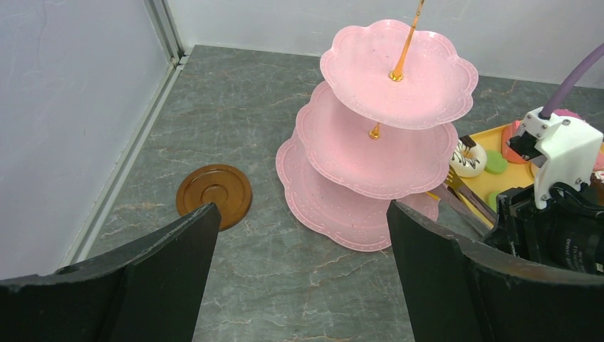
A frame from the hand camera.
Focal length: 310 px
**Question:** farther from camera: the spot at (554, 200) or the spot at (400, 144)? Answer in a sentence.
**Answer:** Of the spot at (554, 200) and the spot at (400, 144), the one with the larger depth is the spot at (400, 144).

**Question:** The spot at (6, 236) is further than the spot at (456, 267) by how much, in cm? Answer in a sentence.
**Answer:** The depth gap between the spot at (456, 267) and the farther spot at (6, 236) is 27.9 cm.

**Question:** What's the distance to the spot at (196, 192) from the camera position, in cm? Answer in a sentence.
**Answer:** The distance between the lens and the spot at (196, 192) is 45.7 cm.

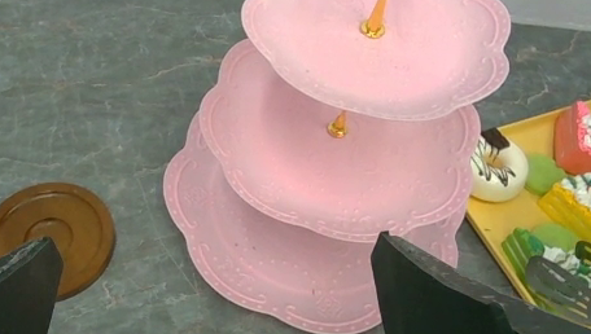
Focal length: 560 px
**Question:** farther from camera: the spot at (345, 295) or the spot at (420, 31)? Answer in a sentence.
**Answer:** Of the spot at (345, 295) and the spot at (420, 31), the one with the larger depth is the spot at (345, 295).

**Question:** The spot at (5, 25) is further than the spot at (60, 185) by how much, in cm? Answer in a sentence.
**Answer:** The depth gap between the spot at (60, 185) and the farther spot at (5, 25) is 12.3 cm.

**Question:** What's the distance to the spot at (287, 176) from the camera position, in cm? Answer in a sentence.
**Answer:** The distance between the lens and the spot at (287, 176) is 39.6 cm.

